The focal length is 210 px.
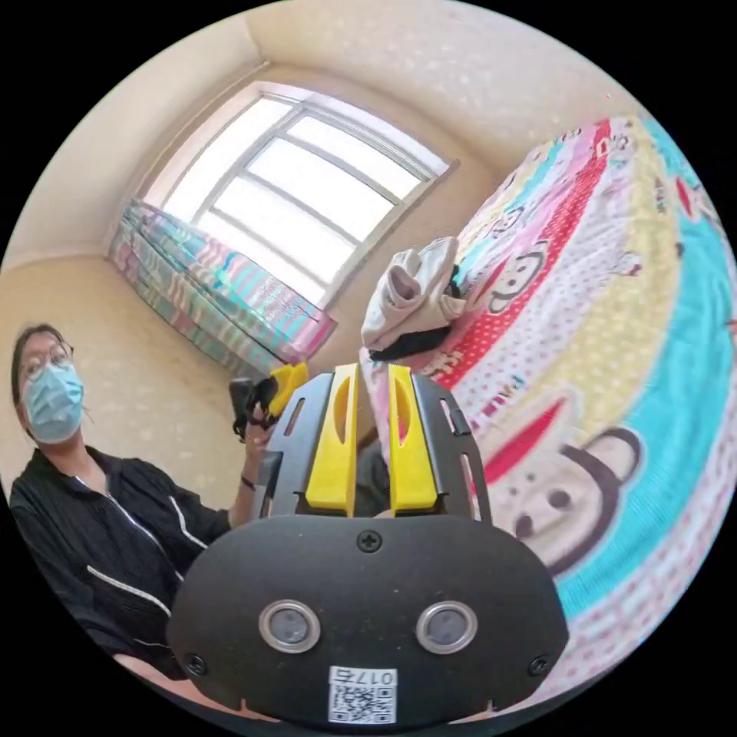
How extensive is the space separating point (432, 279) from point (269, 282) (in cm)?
114.1

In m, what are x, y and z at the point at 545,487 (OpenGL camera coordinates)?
(0.168, -0.104, -0.147)

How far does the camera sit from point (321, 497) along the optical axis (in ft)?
0.196

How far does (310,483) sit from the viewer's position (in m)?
0.064

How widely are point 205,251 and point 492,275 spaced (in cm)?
167.3

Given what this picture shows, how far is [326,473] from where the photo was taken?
0.066 m

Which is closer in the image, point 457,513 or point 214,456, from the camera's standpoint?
point 457,513

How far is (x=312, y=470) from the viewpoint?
0.067 m

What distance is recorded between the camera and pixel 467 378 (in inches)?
13.22

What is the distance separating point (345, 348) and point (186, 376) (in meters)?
1.081

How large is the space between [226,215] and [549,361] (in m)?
2.153

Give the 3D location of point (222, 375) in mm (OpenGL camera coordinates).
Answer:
(-1091, 11, -1392)

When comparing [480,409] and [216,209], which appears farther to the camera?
[216,209]

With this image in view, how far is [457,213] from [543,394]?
5.050 ft

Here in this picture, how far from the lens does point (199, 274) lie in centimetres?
108.9

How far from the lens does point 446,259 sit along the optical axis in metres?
0.474

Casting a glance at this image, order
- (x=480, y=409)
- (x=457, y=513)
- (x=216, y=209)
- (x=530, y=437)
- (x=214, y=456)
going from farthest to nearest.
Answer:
(x=216, y=209), (x=214, y=456), (x=480, y=409), (x=530, y=437), (x=457, y=513)

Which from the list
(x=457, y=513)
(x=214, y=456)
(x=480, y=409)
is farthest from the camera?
(x=214, y=456)

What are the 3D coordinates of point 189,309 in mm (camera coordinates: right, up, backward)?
(-1176, 446, -1082)

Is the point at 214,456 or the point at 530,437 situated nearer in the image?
the point at 530,437

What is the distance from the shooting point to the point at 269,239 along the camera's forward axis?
1.349m

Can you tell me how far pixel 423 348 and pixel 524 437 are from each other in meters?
0.357

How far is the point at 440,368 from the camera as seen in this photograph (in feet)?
1.425
